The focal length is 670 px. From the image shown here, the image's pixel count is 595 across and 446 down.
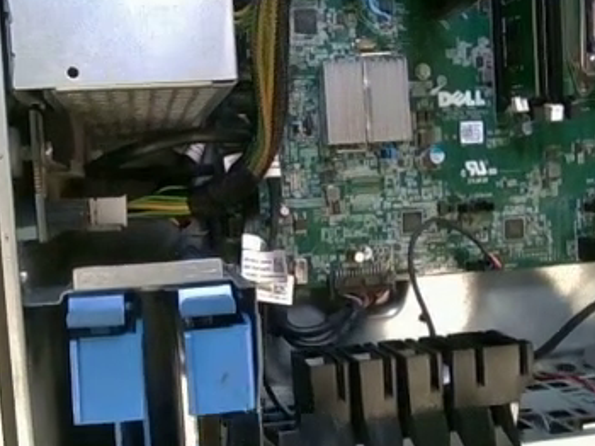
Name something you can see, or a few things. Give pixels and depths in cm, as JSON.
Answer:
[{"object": "disk", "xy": [216, 361], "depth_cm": 20.3}, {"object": "motherboard", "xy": [507, 102], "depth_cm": 36.3}]

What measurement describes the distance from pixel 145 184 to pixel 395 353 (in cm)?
12.9

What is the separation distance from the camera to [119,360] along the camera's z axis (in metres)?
0.196

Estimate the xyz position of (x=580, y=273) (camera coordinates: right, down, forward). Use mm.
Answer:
(160, 29, 397)

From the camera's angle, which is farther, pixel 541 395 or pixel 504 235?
pixel 504 235

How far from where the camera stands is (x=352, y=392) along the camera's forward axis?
0.928ft

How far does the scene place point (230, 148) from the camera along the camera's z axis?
297mm

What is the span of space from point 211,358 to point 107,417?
3.6 centimetres

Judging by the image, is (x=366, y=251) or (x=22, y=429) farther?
(x=366, y=251)

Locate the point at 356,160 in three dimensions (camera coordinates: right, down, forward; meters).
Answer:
(0.030, -0.032, 0.355)

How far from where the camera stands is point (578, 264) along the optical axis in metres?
0.396

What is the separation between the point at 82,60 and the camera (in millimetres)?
181

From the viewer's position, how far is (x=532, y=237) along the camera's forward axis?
0.381 metres

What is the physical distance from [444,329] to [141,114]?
0.220 metres

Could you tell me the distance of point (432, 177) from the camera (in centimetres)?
36.6

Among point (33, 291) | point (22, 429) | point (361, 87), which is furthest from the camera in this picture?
point (361, 87)

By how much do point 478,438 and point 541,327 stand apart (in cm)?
12.5

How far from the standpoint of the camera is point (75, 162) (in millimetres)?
229
